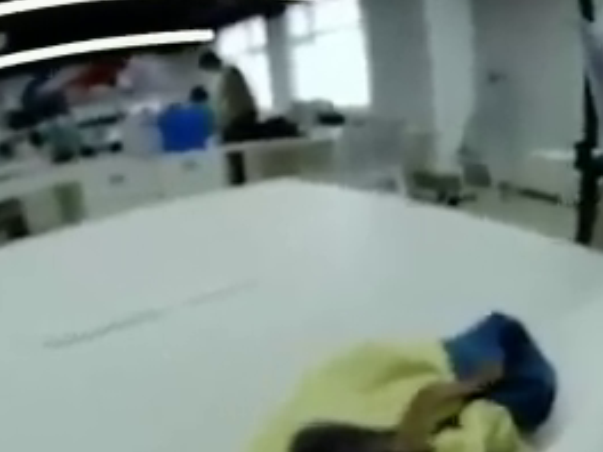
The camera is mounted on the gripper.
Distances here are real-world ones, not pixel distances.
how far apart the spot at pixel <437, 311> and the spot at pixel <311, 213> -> approx. 47 cm
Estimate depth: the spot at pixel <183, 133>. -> approx. 273 cm
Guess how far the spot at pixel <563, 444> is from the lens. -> approx. 27 cm
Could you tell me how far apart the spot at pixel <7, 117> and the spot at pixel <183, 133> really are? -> approx. 381 cm
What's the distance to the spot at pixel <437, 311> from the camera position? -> approx. 48 cm
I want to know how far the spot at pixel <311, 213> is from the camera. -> approx. 92 cm
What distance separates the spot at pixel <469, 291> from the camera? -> approx. 53 cm
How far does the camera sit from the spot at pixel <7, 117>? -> approx. 511 cm
